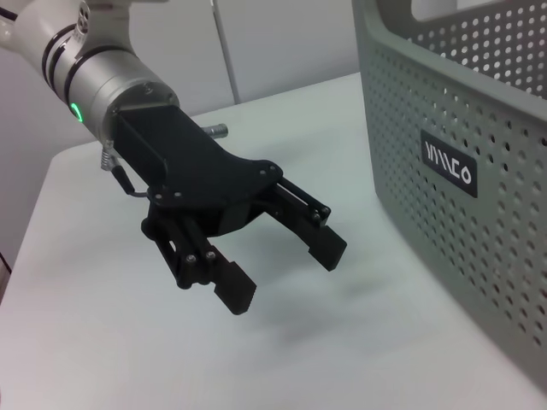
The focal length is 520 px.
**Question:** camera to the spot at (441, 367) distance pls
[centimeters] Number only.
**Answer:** 29.6

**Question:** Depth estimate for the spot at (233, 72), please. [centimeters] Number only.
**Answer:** 70.6

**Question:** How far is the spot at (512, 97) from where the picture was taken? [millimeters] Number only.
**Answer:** 206

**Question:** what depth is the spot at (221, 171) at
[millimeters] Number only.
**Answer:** 290

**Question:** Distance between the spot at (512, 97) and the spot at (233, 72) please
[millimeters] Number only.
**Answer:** 542

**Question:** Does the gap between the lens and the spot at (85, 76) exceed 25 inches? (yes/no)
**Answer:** No

